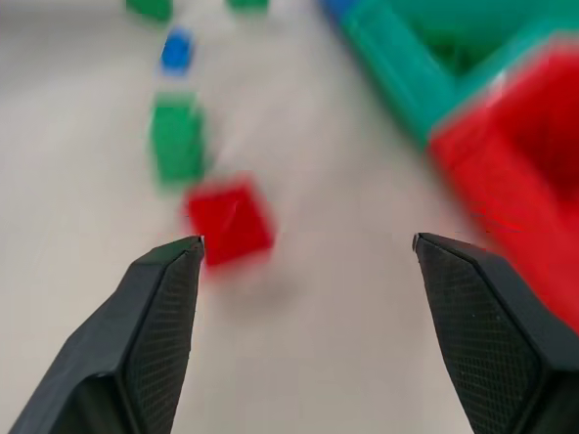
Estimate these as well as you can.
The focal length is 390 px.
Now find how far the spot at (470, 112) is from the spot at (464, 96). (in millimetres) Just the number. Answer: 10
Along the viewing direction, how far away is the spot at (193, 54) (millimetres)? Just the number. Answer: 269
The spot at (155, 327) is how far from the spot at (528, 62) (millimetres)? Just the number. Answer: 188
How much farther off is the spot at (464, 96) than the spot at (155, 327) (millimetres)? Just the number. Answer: 123
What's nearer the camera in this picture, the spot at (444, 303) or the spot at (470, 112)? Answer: spot at (444, 303)
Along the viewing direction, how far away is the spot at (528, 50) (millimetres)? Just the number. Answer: 171
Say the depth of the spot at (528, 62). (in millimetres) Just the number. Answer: 170
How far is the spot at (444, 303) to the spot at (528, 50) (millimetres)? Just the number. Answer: 146
